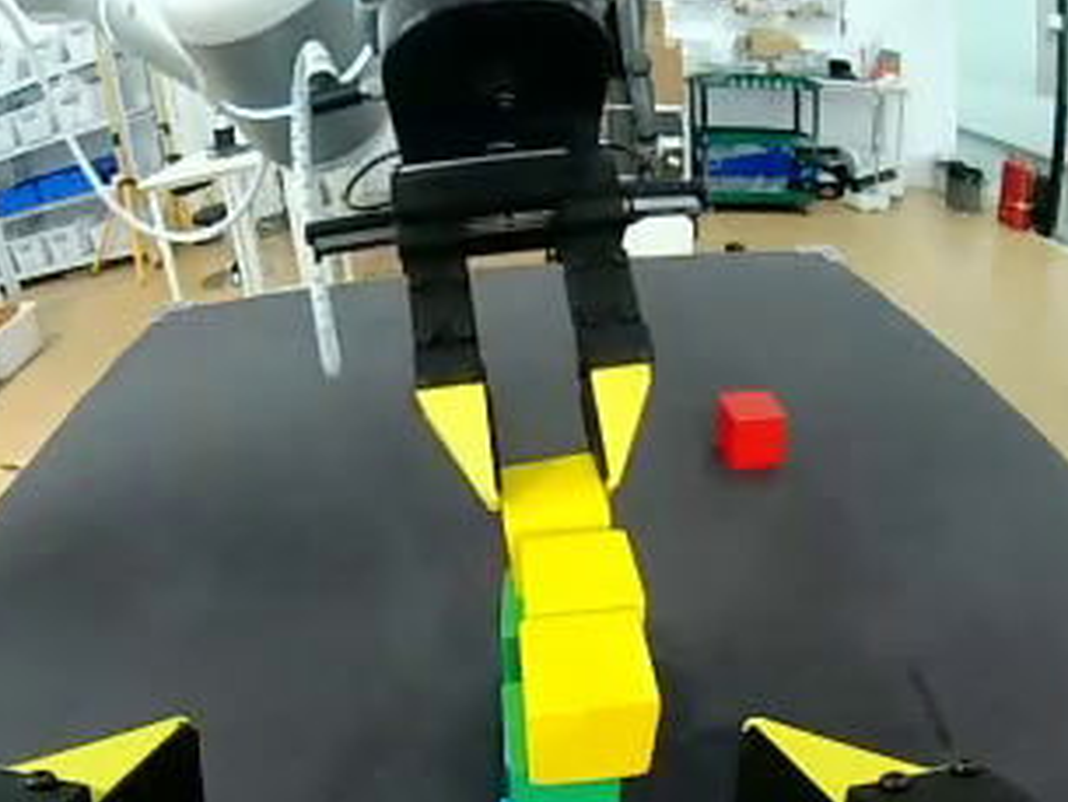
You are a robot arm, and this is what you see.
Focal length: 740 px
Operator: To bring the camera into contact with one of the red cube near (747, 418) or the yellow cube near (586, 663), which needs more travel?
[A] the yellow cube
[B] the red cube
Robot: [B]
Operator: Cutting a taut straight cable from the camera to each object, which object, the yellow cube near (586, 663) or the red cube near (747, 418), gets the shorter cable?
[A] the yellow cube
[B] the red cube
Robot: [A]
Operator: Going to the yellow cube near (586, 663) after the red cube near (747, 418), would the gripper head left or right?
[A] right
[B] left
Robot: [B]
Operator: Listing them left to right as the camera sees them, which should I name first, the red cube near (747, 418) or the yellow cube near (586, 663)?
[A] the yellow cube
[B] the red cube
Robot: [A]
